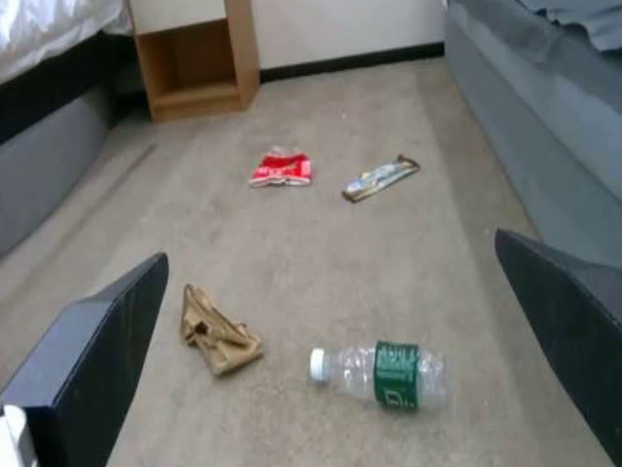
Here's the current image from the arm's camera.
Is the surface at [22, 131] or the surface at [352, 441] the nearer one?

The surface at [352, 441].

In this image, which is closer: the surface at [600, 321] or the surface at [177, 281]?

The surface at [600, 321].

Seen from the camera, which is farther off, the surface at [487, 104] or the surface at [45, 298]?

The surface at [487, 104].

Taking depth into account, what's the distance between the surface at [396, 181] and the surface at [487, 104]? Round it.

About 27 cm.

please estimate depth for the surface at [396, 181]
Round it.

About 100 cm.

